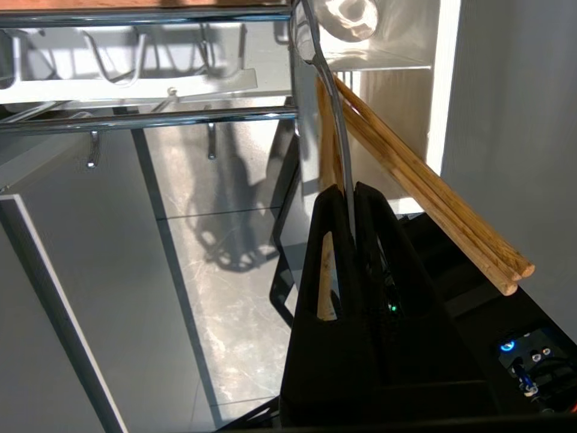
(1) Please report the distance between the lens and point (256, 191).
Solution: Approximately 855 millimeters.
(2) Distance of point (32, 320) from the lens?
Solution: Approximately 383 millimeters.
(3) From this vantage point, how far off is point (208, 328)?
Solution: Approximately 1002 millimeters.
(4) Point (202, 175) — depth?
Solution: Approximately 838 millimeters.
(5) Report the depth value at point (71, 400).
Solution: Approximately 423 millimeters.
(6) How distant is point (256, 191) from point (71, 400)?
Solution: Approximately 521 millimeters.
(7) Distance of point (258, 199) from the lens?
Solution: Approximately 862 millimeters.
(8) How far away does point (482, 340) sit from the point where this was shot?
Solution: Approximately 363 millimeters.
